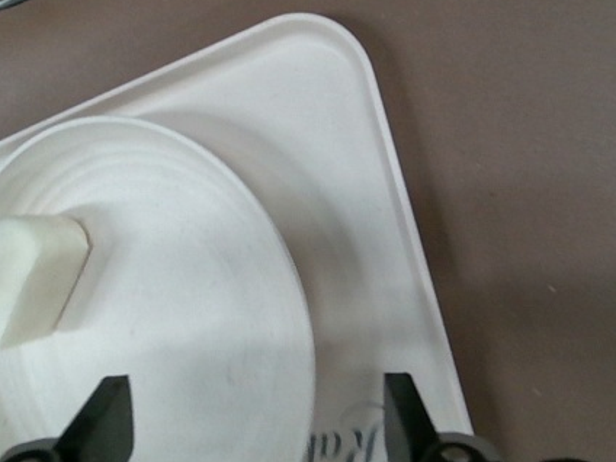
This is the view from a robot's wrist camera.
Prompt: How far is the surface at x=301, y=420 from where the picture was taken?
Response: ~24.0 centimetres

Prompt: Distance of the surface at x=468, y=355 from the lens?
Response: ~21.3 centimetres

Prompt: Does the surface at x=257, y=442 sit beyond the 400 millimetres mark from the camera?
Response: no

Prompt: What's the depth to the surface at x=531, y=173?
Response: ~20.0 centimetres

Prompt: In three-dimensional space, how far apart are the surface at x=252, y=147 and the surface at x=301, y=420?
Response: ~11.6 centimetres

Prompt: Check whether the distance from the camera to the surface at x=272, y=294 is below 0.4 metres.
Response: yes

